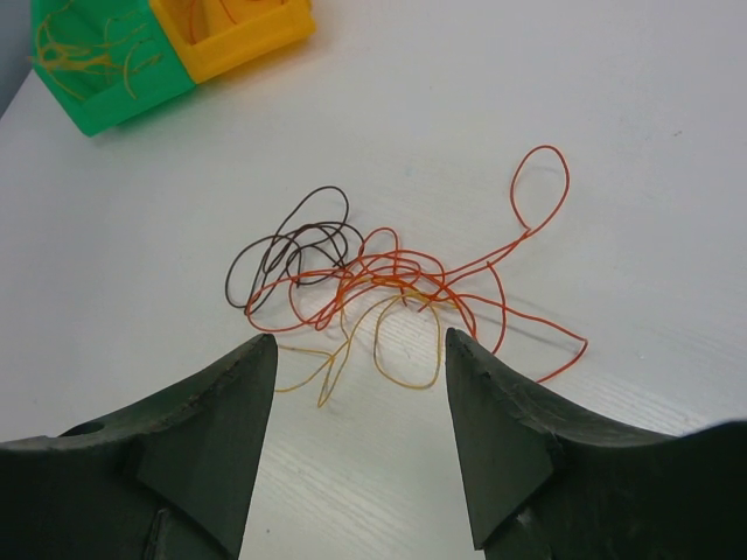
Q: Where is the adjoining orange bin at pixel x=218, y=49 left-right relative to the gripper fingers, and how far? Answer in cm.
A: 12.9 cm to the left
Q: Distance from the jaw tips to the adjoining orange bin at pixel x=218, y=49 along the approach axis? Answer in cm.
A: about 32.8 cm
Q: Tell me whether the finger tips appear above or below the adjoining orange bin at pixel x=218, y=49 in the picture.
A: below
